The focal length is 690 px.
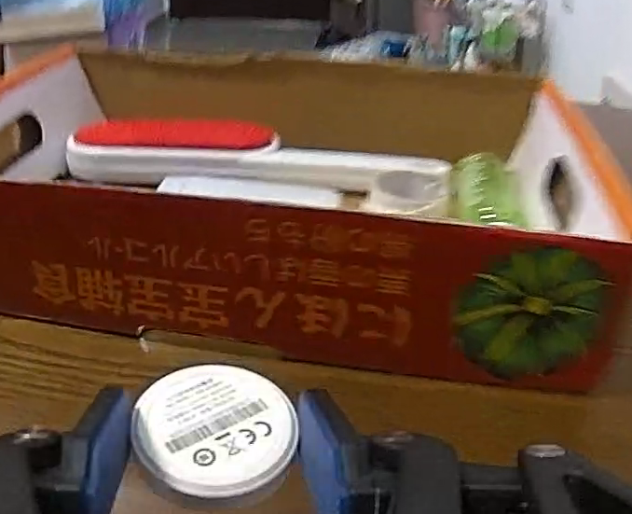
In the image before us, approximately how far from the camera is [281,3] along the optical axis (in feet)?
15.49

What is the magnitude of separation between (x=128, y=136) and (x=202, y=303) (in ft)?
0.61

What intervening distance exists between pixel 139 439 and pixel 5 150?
12.34 inches

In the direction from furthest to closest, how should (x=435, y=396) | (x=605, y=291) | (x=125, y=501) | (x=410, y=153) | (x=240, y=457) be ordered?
(x=410, y=153) → (x=435, y=396) → (x=605, y=291) → (x=125, y=501) → (x=240, y=457)

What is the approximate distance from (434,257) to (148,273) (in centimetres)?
10.9

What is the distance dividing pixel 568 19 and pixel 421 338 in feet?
5.92

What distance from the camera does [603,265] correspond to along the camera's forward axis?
0.24 m

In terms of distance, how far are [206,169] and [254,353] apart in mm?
160

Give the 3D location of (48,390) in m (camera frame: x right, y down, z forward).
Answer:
(-0.103, 0.053, 0.253)

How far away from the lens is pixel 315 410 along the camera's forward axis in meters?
0.12

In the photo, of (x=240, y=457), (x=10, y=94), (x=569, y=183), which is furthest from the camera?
(x=10, y=94)

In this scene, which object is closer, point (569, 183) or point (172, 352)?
point (172, 352)

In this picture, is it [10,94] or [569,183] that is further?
[10,94]

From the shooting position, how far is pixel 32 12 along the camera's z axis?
0.51m

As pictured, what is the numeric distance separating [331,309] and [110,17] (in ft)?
1.26

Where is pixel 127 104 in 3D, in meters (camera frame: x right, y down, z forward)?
(-0.133, -0.108, 0.473)

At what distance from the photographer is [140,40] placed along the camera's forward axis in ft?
2.02

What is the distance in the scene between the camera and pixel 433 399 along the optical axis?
0.26 meters

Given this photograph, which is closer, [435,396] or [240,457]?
[240,457]

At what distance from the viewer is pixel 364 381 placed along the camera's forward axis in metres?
0.27

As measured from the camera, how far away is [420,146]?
18.07 inches

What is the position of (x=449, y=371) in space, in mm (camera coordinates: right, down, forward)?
(54, 45, 270)

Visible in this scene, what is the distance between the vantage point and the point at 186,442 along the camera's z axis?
0.411 ft
